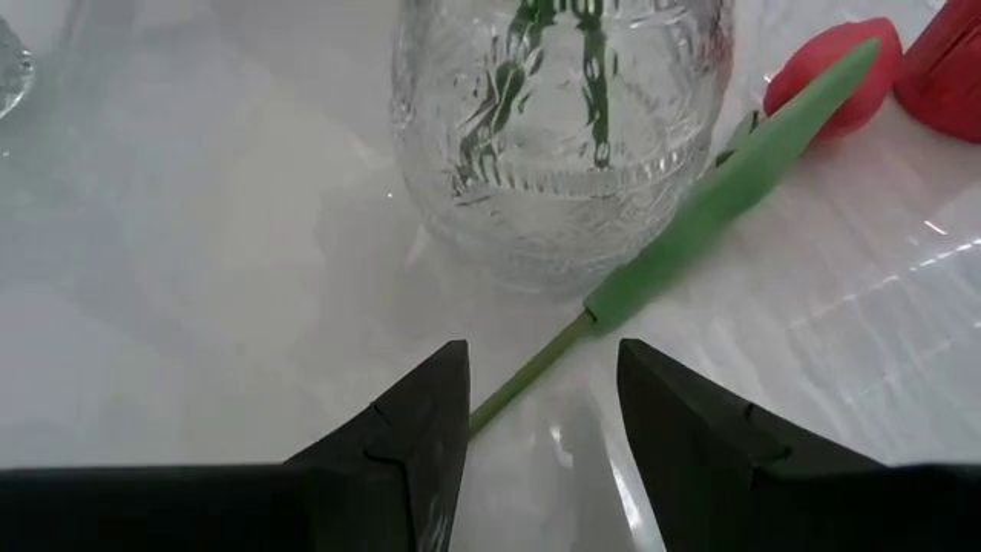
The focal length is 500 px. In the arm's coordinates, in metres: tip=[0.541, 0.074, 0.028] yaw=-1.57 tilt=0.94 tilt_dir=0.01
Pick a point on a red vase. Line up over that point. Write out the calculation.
Red vase: pixel (938, 85)
Where the gripper would land: (539, 408)
Error right in the image ~ 0.146 m
Error up in the image ~ 0.110 m
Image right, in the arm's axes = (cos(yaw), sin(yaw)) = (cos(-1.57), sin(-1.57)) = (0.001, -1.000)
Image up, in the arm's axes = (-sin(yaw), cos(yaw)) = (1.000, 0.001)
Move = error right * image right + error up * image up = 0.146 * (0.001, -1.000) + 0.110 * (1.000, 0.001) = (0.110, -0.146) m
Target = tip + move = (0.541, 0.074) + (0.110, -0.146) = (0.651, -0.072) m
Distance to move = sqrt(0.110**2 + (-0.146)**2) = 0.183 m
Lined up to begin with (within 0.02 m)? 0.183 >= 0.02, so no
